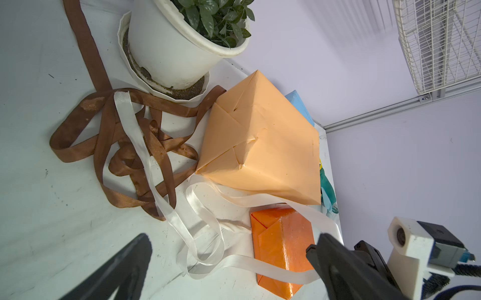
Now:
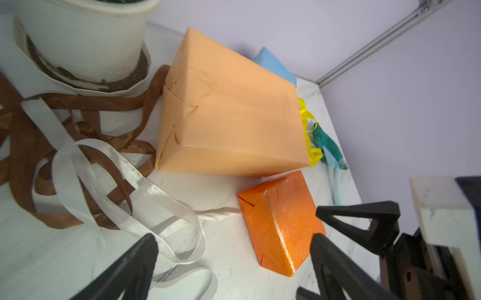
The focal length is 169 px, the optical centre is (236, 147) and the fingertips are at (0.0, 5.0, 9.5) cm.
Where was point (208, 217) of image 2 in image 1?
[226, 227]
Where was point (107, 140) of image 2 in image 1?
[166, 139]
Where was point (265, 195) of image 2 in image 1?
[280, 221]
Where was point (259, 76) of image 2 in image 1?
[297, 120]
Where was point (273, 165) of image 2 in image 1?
[292, 196]
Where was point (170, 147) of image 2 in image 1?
[223, 162]
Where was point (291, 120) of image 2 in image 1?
[313, 162]
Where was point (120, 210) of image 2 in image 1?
[166, 203]
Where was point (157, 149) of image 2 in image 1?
[201, 156]
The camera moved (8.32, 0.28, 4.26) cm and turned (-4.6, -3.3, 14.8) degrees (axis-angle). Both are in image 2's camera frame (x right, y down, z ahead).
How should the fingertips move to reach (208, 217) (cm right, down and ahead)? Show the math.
Same point in image 1: (226, 227)
Lens distortion: small
With the camera's turn undone = (226, 227) rotated by (4.6, 3.3, -14.8) degrees = (254, 210)
Shift in x = 254 - 208 = 46 px
Pixels from centre = 254 - 236 = 18 px
Depth = (focal length * move right - pixels from centre * move ahead) / shift = (169 * 8.32 - 18 * 4.26) / 46 = (1406.08 - 76.68) / 46 = 1329.4 / 46 = 28.9 cm
Right of the camera ≈ -5.0 cm
Down from the camera ≈ 11.2 cm
From the fingertips = (right, down, depth) - fingertips = (-5.0, 11.2, 28.9) - (0.0, 5.0, 9.5) = (-5.0, 6.2, 19.4) cm
Between the fingers? no
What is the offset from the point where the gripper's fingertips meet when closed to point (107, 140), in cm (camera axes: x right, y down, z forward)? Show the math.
Same point in image 1: (166, 139)
Lens distortion: small
With the camera's turn undone = (166, 139) rotated by (4.6, 3.3, -14.8) degrees = (175, 142)
Shift in x = 175 - 107 = 68 px
Pixels from centre = 175 - 236 = -61 px
Depth = (focal length * move right - pixels from centre * move ahead) / shift = (169 * 8.32 - (-61) * 4.26) / 68 = (1406.08 - (-259.86)) / 68 = 1665.94 / 68 = 24.5 cm
Right of the camera = (x - centre x) * depth / focal length = (107 - 236) * 24.5 / 169 = -18.7 cm
Down from the camera = (y - centre y) * depth / focal length = (140 - 147) * 24.5 / 169 = -1.0 cm
From the fingertips = (right, down, depth) - fingertips = (-18.7, -1.0, 24.5) - (0.0, 5.0, 9.5) = (-18.7, -6.0, 15.0) cm
Between the fingers? no
